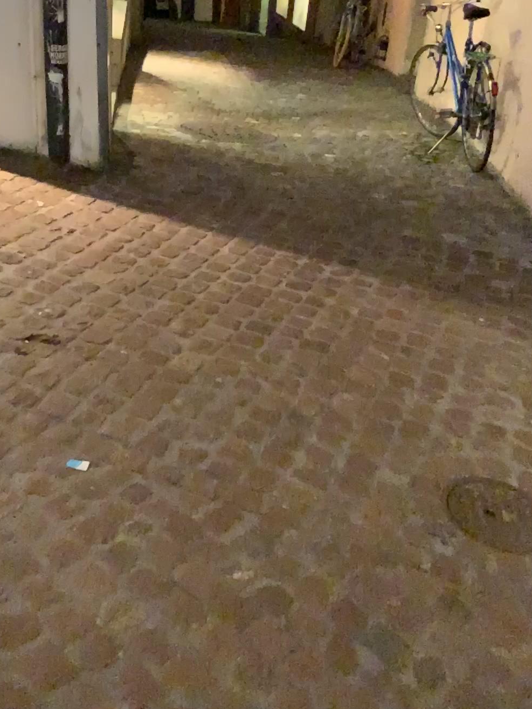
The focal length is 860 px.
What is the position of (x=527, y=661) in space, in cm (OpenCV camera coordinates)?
(56, 66, 186)

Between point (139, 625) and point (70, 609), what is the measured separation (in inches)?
5.7

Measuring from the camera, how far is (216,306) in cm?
313

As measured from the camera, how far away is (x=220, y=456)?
233 centimetres

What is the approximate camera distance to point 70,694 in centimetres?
154

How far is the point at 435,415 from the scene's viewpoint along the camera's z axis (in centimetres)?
269

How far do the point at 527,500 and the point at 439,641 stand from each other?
68 centimetres

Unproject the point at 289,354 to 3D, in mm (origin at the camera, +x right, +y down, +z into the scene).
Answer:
(78, 1, 2886)

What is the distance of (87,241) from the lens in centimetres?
346

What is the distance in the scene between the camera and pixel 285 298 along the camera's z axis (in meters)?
3.27

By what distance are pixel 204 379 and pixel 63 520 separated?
81 cm

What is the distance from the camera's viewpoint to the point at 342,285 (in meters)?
3.45

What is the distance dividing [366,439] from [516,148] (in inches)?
113

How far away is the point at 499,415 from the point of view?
2751 millimetres

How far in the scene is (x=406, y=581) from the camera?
2012 millimetres

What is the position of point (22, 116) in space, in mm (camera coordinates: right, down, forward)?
(-1218, -1193, 4232)

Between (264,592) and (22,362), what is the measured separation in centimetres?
112

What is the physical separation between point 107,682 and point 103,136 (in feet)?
11.2
